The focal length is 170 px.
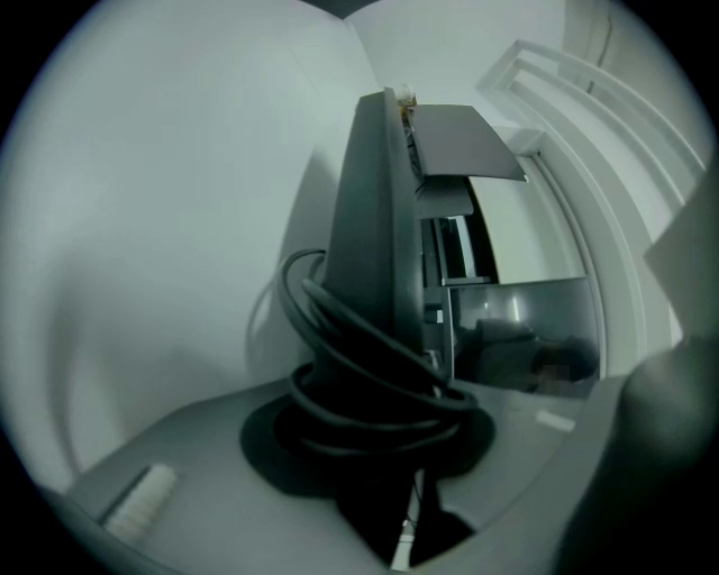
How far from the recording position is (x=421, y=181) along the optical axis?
1.853 ft

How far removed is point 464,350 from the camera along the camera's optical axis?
0.295 metres

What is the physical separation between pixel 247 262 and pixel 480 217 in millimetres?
1054

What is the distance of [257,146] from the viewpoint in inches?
2.58

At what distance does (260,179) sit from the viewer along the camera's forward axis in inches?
2.76

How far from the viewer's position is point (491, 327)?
28.6cm

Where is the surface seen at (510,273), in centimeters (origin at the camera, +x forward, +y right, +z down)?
(66.1, 71.3, -6.8)

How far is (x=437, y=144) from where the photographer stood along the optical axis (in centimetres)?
48.3

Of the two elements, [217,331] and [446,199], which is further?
[446,199]

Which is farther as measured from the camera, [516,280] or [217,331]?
[516,280]

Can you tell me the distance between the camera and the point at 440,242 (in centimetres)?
86.7

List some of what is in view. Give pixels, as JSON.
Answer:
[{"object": "keyboard", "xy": [373, 213]}]

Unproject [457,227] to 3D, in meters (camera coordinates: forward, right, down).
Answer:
(0.893, 0.562, -0.356)

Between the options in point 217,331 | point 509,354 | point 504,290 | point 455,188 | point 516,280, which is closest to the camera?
point 217,331

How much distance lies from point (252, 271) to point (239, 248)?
0.011 m

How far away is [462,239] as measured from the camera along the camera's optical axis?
86.9 centimetres

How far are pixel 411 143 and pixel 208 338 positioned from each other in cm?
82.9

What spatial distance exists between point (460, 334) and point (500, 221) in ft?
2.670
